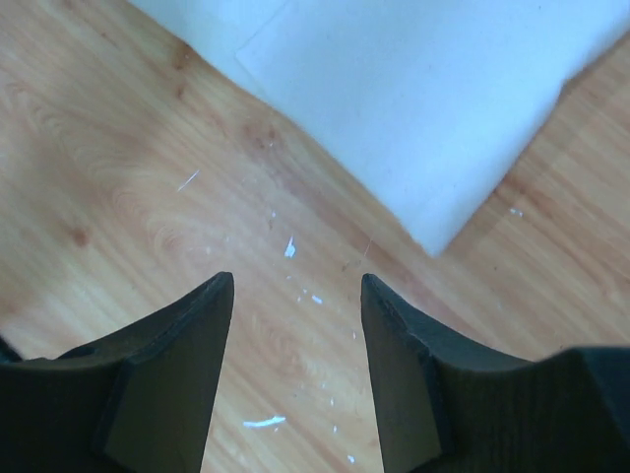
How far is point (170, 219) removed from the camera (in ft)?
0.965

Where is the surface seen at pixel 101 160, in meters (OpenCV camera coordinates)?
(-0.165, -0.058, 0.299)

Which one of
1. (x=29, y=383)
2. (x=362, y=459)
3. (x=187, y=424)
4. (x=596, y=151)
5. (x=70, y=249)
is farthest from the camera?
(x=70, y=249)

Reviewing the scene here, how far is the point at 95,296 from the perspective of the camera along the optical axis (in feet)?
1.010

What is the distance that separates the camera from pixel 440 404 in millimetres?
61

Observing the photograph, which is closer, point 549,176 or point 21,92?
point 549,176

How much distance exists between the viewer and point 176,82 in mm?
285

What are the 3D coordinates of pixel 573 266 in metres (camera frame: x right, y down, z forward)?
(0.177, 0.022, 0.257)

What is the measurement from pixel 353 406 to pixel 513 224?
0.571ft

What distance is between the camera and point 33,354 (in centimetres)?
32.0

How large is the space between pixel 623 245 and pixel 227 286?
0.859 ft

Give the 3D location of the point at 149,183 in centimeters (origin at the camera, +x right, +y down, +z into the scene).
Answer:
(-12.6, -3.9, 29.4)

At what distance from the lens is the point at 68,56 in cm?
29.6

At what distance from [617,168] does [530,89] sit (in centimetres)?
9.9

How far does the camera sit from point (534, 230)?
25.9 cm

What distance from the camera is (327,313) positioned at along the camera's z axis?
28.3 cm

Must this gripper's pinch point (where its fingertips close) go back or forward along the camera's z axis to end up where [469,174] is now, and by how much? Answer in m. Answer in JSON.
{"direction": "forward", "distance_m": 0.068}

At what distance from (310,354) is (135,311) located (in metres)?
0.144

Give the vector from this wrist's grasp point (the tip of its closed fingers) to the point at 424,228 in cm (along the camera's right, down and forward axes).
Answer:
(7.2, -2.3, 7.4)

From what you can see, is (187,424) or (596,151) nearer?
(187,424)

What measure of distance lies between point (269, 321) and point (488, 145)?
19.1 centimetres

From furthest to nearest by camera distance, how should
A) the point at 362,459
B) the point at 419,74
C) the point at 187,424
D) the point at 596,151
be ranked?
the point at 362,459 > the point at 596,151 > the point at 419,74 > the point at 187,424

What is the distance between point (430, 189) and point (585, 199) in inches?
4.67

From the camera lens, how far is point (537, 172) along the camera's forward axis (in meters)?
0.256

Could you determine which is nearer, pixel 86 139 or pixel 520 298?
pixel 520 298

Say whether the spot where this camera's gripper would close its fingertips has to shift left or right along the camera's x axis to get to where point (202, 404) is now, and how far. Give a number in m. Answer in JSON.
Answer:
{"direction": "left", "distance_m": 0.025}

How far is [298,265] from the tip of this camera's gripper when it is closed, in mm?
134
